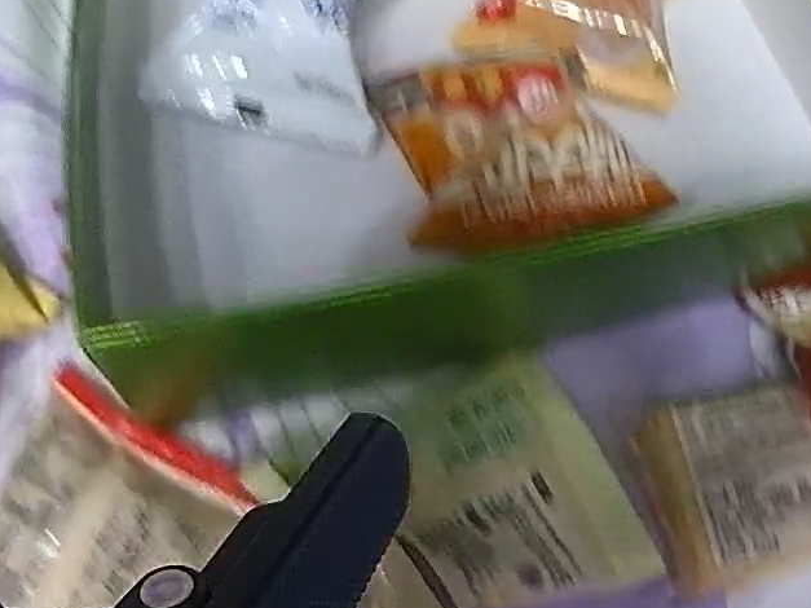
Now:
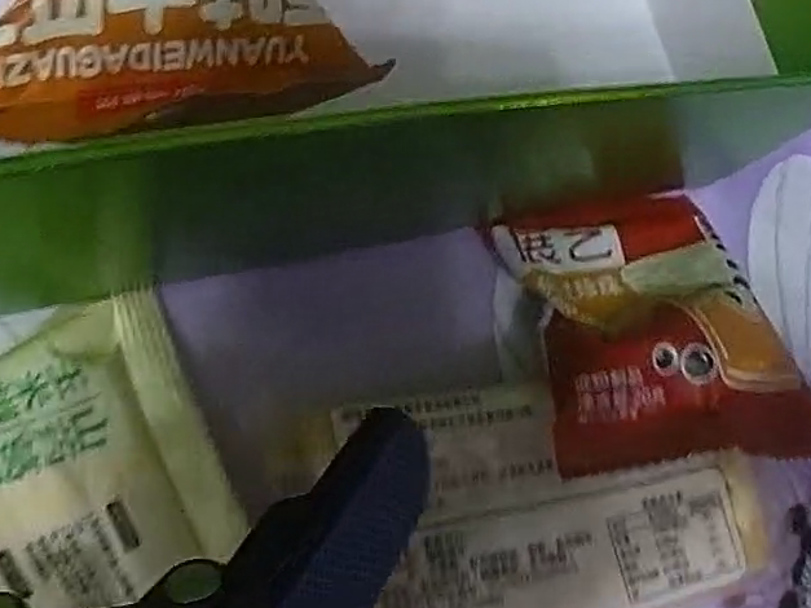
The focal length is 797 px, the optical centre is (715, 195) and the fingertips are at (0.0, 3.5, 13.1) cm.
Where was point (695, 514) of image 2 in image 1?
out of view
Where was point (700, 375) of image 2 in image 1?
out of view
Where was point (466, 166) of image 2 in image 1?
[724, 254]
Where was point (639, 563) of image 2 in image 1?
out of view
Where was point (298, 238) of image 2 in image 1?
[635, 302]
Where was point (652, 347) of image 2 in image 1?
out of view
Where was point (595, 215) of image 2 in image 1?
[809, 276]
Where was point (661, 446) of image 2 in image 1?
out of view
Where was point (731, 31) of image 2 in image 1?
out of view
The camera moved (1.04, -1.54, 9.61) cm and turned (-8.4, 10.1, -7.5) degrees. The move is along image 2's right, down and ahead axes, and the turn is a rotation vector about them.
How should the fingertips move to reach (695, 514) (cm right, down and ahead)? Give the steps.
Match in image 1: out of view, so can't triangulate
Depth: about 16.2 cm
Right of the camera: about -0.4 cm
Down from the camera: about 6.9 cm
From the fingertips = (right, down, depth) - fingertips = (-0.4, 6.9, 16.2) - (0.0, 3.5, 13.1) = (-0.4, 3.4, 3.1) cm
Between the fingers? no
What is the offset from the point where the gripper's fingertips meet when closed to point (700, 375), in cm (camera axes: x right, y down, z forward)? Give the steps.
Match in image 1: out of view, so can't triangulate
Depth: about 15.1 cm
Right of the camera = (x - centre x) * depth / focal length = (700 - 715) * 15.1 / 797 = -0.3 cm
Down from the camera = (y - centre y) * depth / focal length = (375 - 195) * 15.1 / 797 = 3.4 cm
From the fingertips = (right, down, depth) - fingertips = (-0.3, 3.4, 15.1) - (0.0, 3.5, 13.1) = (-0.3, -0.1, 2.0) cm
Between the fingers? no
